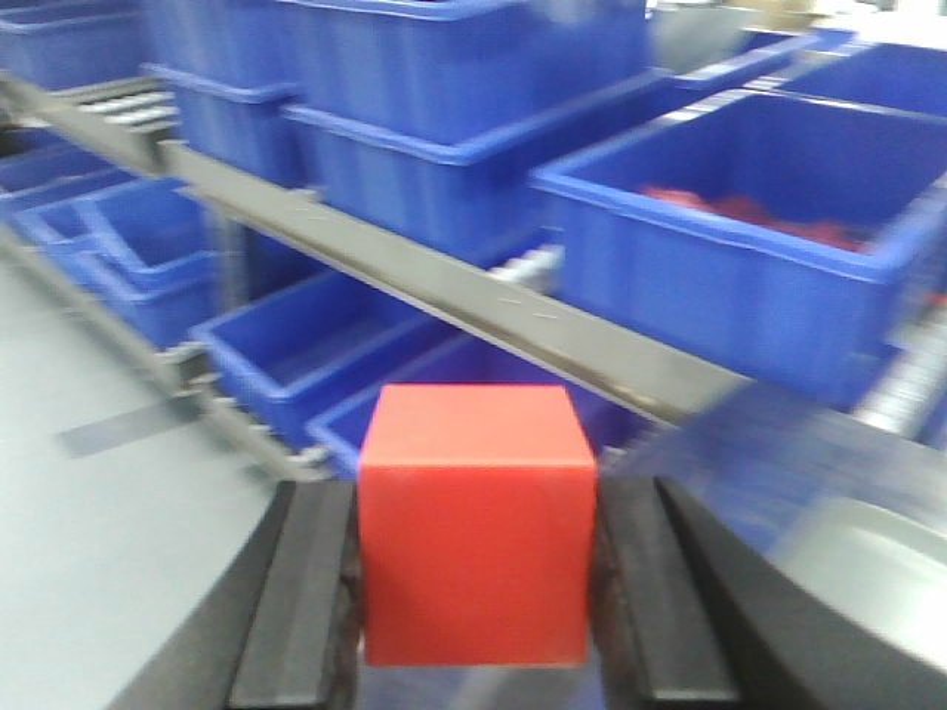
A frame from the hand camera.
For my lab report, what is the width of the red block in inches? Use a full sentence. The red block has a width of 1.4 in.
